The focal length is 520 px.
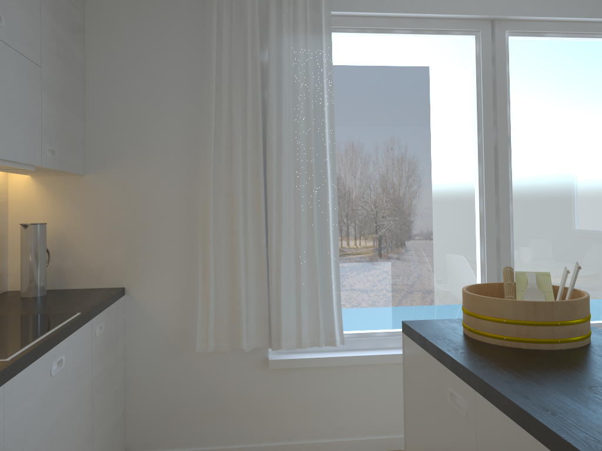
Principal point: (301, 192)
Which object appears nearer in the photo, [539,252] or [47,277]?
[47,277]

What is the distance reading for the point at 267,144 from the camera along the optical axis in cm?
279

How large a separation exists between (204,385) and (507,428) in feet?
6.58

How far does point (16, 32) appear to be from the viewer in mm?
1948

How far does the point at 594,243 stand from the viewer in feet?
10.4

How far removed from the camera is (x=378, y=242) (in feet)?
9.91

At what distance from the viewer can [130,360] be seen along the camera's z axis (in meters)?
2.76

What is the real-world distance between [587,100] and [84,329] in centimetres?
305

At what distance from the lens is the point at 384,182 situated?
303 cm

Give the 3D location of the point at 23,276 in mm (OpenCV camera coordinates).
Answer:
(-1335, 406, 2507)

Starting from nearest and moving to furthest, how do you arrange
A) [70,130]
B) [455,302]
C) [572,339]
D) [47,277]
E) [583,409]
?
[583,409] < [572,339] < [70,130] < [47,277] < [455,302]

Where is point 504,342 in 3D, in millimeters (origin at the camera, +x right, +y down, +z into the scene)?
(597, 438, 1526)

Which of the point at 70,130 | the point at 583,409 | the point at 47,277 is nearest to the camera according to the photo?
the point at 583,409

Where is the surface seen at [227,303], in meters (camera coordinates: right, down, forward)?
(-0.39, 0.58, 2.75)

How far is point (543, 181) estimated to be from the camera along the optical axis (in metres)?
3.14

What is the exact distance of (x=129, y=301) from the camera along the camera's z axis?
2772 millimetres

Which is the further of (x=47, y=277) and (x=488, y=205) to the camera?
(x=488, y=205)

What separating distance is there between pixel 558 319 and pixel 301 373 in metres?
1.68

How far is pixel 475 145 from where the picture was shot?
122 inches

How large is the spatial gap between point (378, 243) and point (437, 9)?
55.1 inches

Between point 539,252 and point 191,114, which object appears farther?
point 539,252

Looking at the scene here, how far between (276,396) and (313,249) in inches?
33.0

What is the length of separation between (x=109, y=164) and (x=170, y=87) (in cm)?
52
